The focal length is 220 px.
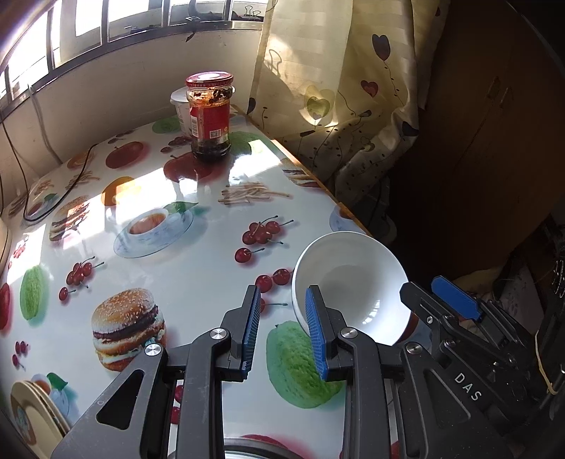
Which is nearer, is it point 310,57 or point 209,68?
point 310,57

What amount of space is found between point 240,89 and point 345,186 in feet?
1.187

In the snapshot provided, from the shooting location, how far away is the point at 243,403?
0.148 meters

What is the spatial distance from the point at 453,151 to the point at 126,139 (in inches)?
38.48

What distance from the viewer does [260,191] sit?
29.1 centimetres

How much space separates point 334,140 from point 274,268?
354 mm

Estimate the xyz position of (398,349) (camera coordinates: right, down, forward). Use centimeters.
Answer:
(4.4, 4.2, 6.5)

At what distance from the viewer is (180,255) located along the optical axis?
0.719 ft

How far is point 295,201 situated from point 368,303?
16.0 cm

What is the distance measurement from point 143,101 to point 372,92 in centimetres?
54.5

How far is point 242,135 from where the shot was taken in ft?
1.213

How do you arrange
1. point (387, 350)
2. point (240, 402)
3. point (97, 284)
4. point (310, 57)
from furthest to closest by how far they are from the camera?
point (310, 57)
point (97, 284)
point (240, 402)
point (387, 350)

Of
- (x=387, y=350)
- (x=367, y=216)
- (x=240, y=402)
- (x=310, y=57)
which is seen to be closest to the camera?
(x=387, y=350)

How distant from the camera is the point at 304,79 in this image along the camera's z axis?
351 millimetres

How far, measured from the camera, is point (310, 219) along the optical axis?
0.274 m

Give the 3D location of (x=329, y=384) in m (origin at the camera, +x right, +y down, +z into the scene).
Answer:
(0.047, 0.140, 0.167)

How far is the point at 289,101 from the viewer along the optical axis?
39.7cm

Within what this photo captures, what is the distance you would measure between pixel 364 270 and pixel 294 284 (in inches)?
3.16

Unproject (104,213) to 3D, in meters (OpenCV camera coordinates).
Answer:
(-0.250, -0.034, 0.230)

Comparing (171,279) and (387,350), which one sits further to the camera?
(171,279)

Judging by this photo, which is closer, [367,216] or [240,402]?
[240,402]

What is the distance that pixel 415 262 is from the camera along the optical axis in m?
0.843

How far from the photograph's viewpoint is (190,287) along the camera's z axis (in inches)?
7.96
